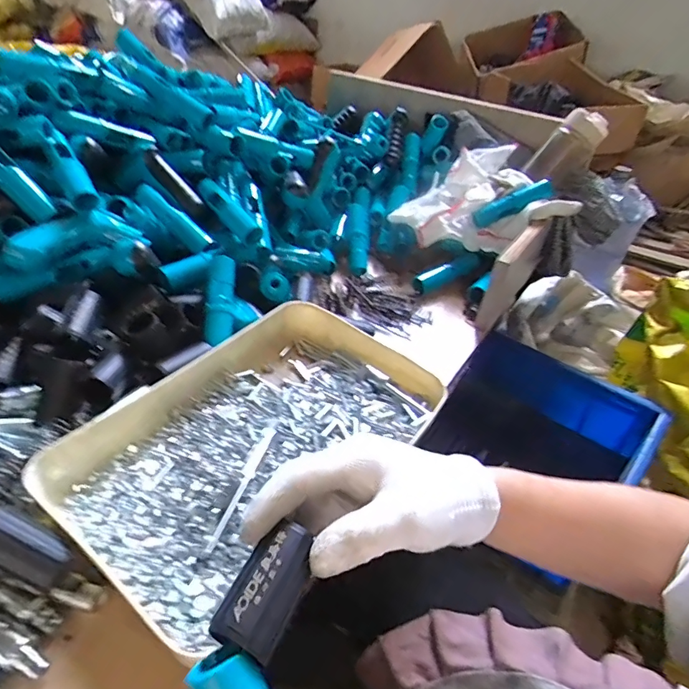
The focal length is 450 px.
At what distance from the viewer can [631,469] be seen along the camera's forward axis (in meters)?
0.675

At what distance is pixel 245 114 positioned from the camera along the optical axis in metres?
0.710

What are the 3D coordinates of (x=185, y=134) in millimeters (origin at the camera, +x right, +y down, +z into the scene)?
(-233, -306, 661)

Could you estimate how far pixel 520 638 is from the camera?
1.478 ft

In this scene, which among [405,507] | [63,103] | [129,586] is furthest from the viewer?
[63,103]

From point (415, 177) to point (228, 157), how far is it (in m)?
0.334

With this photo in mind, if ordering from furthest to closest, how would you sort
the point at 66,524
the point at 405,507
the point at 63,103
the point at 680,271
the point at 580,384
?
the point at 680,271, the point at 580,384, the point at 63,103, the point at 66,524, the point at 405,507

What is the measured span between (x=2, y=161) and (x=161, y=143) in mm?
199

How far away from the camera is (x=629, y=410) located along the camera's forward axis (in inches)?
28.05

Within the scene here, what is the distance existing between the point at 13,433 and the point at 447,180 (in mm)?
689

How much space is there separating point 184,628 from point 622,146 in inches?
89.22

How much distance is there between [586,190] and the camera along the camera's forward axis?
735 mm

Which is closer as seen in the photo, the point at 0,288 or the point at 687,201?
the point at 0,288

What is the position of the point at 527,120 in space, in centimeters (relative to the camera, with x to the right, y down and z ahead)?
(31.3, -38.3, 77.4)

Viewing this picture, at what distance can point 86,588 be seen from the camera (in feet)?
1.057

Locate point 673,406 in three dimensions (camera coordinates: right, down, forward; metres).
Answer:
(0.494, 0.093, 0.679)

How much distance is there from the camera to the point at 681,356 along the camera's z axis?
69.8 cm

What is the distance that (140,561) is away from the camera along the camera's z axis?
0.324 meters

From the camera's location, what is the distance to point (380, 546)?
9.42 inches

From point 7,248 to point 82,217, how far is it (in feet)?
0.269

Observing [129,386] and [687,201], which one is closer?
[129,386]

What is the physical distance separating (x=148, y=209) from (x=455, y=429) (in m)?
0.629

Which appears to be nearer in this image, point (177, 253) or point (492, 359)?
point (177, 253)
